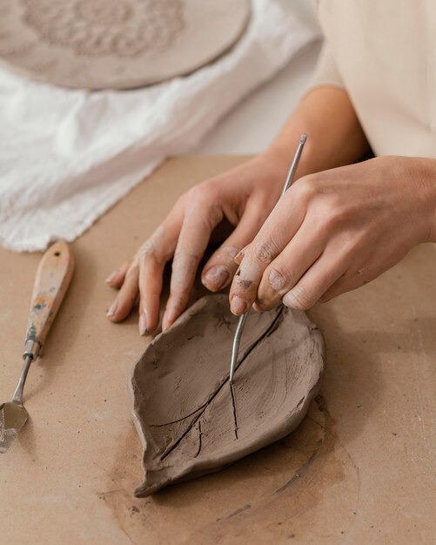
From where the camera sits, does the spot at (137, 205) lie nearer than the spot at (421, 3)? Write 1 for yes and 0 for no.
0
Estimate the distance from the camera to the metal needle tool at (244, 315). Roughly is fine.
~62 centimetres
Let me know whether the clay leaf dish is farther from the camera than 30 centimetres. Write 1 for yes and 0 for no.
1
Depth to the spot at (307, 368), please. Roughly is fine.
~62 centimetres
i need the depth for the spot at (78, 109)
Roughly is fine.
~84 centimetres
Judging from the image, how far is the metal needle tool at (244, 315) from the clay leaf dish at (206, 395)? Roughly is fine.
~5 centimetres
